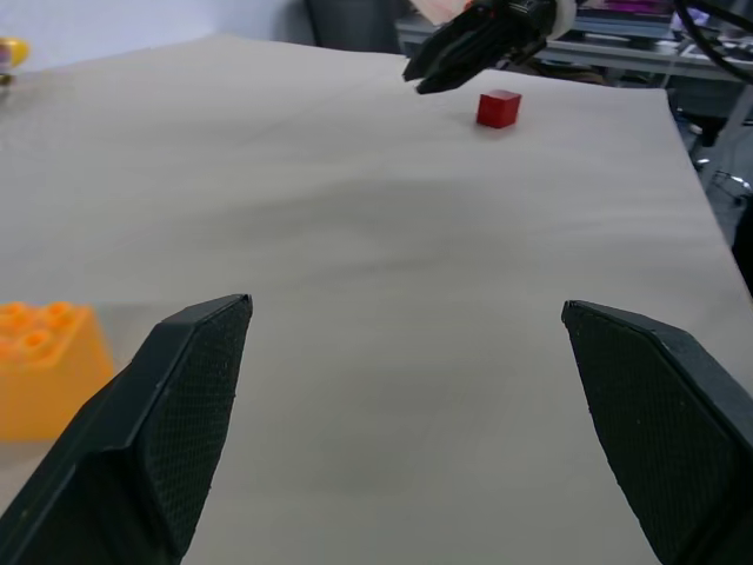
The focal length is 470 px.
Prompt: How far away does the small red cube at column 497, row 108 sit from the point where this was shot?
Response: 0.481 metres.

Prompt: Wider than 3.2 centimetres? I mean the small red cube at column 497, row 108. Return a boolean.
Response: True

